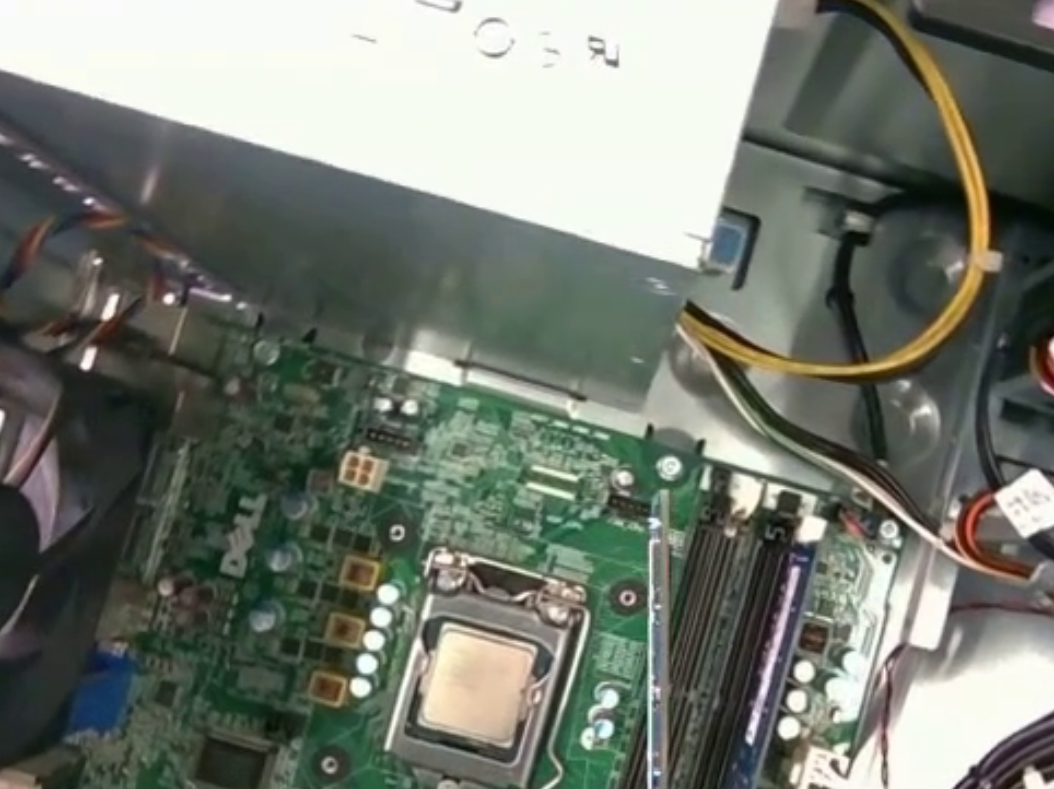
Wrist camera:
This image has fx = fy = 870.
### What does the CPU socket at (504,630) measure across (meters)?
Roughly 0.050 meters

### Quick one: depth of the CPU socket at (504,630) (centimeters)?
Roughly 26.7 centimeters

